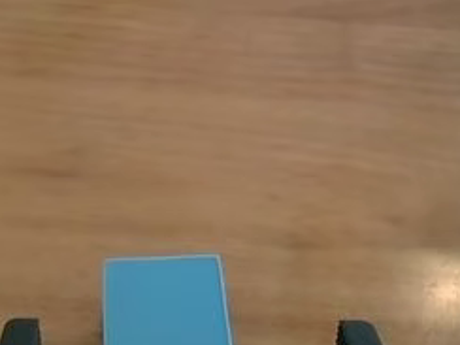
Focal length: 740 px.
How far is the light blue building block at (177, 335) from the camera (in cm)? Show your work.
Physical size: about 3.0 cm
Edges: (105, 338), (231, 333)
Size in pixels = sqrt((231 - 105)^2 + (338 - 333)^2) = 126 px
Depth = focal length * physical size / size in pixels = 740 * 3.0 / 126 = 17.6 cm
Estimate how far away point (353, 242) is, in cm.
22.9
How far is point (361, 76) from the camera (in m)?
0.276
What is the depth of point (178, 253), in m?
0.227
